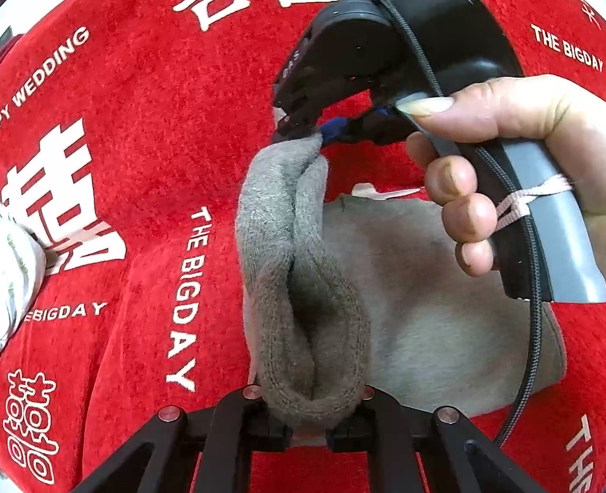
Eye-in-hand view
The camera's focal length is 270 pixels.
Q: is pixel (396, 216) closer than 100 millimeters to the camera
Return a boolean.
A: false
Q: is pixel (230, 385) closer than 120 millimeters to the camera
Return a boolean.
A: false
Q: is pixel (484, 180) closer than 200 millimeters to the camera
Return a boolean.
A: true
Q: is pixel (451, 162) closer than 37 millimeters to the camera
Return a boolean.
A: false
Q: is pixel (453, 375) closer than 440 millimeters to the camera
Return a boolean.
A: true
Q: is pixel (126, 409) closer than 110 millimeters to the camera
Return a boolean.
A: false
